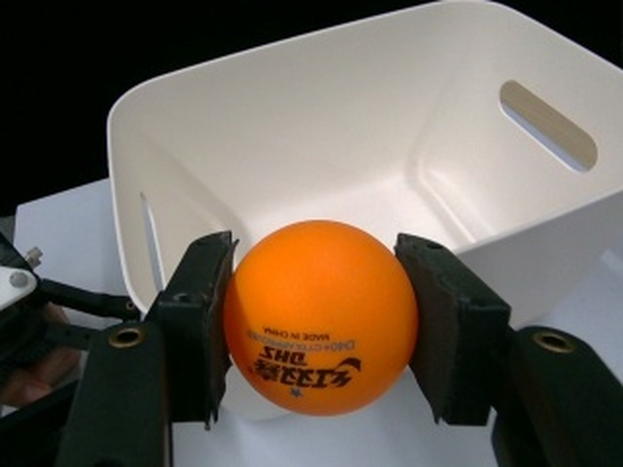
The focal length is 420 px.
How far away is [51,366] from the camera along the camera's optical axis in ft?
0.746

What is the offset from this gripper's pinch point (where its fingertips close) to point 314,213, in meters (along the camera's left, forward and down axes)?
(-0.004, 0.251, -0.024)

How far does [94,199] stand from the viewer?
0.388 metres

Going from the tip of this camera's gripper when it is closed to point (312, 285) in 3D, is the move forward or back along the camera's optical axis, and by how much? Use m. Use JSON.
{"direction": "back", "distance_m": 0.045}

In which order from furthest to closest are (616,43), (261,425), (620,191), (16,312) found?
(616,43), (261,425), (16,312), (620,191)

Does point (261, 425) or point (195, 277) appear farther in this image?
point (261, 425)

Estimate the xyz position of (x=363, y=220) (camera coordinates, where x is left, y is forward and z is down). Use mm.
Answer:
(-42, 360, -11)

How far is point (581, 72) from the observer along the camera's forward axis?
24.5cm

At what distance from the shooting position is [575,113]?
0.256m

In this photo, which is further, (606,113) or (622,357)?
(622,357)

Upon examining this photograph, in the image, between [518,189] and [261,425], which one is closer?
[261,425]

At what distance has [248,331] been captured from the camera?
69 mm

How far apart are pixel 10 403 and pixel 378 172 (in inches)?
12.17

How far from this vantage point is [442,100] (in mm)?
336

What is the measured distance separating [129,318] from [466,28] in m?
0.288

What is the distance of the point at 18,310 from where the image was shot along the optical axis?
0.199 m

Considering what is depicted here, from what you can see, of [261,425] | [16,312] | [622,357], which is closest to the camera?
[16,312]

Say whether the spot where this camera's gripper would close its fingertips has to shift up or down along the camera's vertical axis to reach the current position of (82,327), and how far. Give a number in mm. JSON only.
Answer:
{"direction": "down", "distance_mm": 45}

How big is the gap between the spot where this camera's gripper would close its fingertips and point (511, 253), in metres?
0.105

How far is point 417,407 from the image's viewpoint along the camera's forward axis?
0.891 feet

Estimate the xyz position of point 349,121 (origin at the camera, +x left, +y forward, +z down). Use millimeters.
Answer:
(-28, 329, -86)

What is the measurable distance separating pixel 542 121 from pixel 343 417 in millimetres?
365

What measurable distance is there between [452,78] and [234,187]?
183mm

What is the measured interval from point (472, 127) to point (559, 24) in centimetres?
110.7

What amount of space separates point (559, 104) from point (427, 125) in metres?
0.105

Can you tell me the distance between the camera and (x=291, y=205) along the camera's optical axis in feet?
1.188

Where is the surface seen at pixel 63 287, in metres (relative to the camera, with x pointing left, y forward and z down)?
(0.135, 0.219, 0.029)
